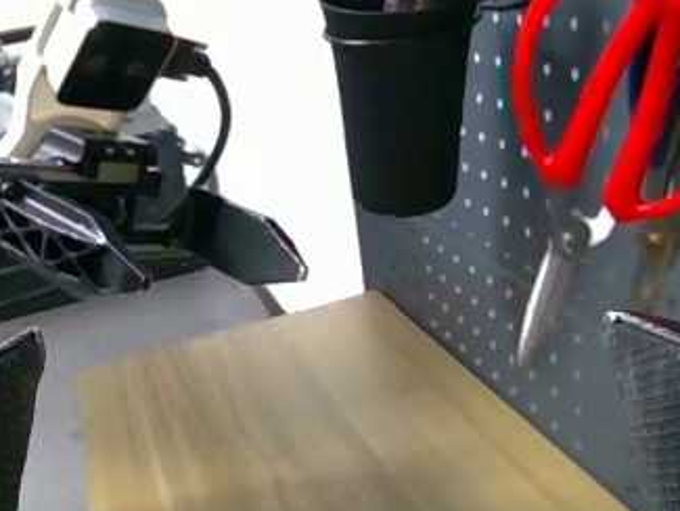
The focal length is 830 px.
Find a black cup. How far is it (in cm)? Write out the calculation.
Pixel: (398, 59)
Opposite edges: (339, 88), (462, 103)
Size in pixels = √((462 - 339)² + (103 - 88)²) = 124 px
Actual size ≈ 6.4 cm
Distance from the camera = focal length × actual size / size in pixels = 830 × 6.4 / 124 = 42.8 cm
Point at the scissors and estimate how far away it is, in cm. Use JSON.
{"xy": [664, 7], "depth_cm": 25.6}
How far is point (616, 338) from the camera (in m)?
0.102
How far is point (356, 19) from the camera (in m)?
0.403
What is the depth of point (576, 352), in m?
0.483
